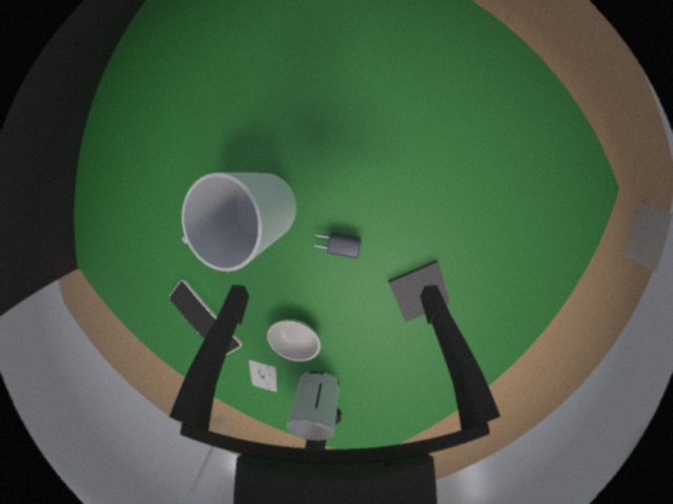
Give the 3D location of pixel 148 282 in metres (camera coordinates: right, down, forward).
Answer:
(-0.383, 0.063, 0.336)

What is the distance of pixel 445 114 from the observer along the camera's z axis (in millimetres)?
210

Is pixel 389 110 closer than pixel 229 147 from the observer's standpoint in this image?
Yes

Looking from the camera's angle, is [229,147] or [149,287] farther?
[149,287]

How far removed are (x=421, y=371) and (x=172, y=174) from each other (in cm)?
52.6

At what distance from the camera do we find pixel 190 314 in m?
0.333

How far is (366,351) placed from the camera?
0.327 m

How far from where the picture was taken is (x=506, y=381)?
1359 millimetres

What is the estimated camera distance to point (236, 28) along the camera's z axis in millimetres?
181

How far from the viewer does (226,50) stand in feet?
0.642

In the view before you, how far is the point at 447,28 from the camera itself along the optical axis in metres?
0.162

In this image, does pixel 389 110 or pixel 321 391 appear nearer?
pixel 389 110

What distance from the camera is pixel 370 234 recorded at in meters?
0.267

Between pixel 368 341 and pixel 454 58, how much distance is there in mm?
427

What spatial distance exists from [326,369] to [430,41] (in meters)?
0.525

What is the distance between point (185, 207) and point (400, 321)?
0.304m

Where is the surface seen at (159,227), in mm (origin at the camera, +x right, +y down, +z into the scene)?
(-302, -42, 293)
